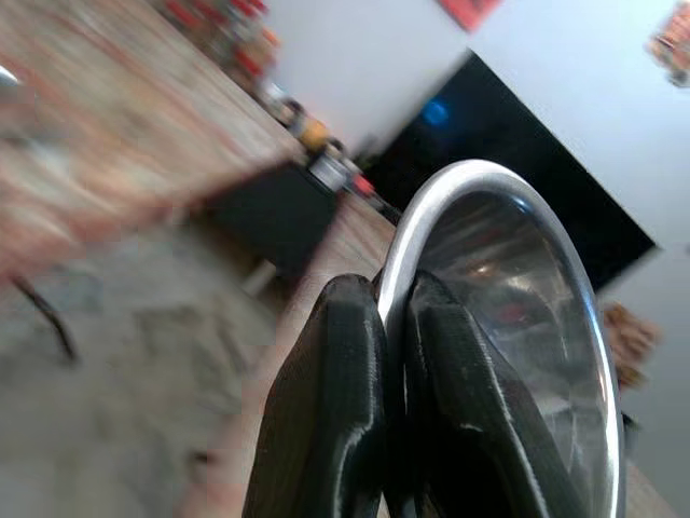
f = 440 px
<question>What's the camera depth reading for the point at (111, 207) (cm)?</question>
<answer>34.2 centimeters</answer>
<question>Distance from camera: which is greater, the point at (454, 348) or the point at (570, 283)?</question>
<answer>the point at (570, 283)</answer>
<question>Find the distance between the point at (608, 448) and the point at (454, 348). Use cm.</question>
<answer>12.1 centimeters</answer>
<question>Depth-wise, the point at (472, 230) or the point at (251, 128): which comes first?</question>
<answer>the point at (472, 230)</answer>
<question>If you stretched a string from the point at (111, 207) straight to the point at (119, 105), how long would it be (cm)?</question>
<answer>20.3 centimeters</answer>
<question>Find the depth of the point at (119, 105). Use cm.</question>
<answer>48.2 centimeters</answer>
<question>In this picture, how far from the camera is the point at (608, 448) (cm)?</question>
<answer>14.8 centimeters</answer>
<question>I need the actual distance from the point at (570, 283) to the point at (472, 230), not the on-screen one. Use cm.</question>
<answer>4.7 centimeters</answer>
